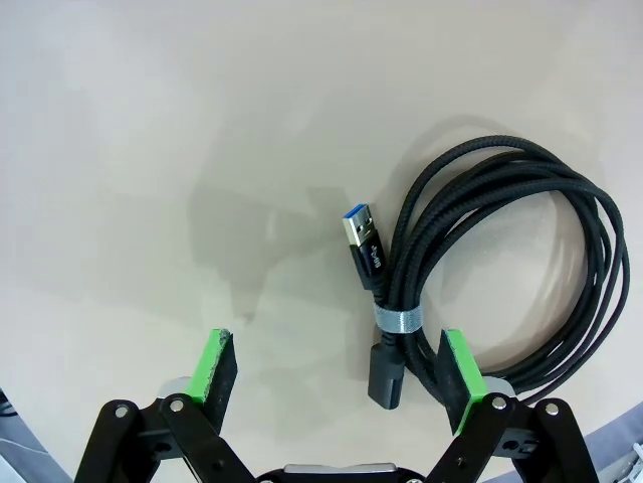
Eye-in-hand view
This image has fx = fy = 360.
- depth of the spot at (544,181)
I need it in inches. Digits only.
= 4.9
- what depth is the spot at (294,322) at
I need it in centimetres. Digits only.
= 16.3
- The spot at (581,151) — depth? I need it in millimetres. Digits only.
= 141
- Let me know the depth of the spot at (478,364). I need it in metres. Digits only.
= 0.179
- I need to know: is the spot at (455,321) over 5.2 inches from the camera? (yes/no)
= Yes.
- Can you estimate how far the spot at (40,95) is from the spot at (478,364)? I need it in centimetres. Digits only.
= 26.2
